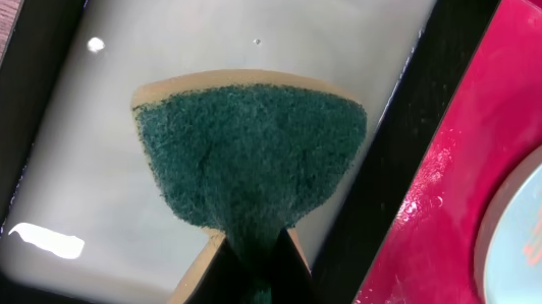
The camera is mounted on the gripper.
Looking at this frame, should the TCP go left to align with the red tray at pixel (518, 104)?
no
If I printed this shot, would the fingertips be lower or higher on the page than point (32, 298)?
higher
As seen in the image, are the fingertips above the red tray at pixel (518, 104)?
no
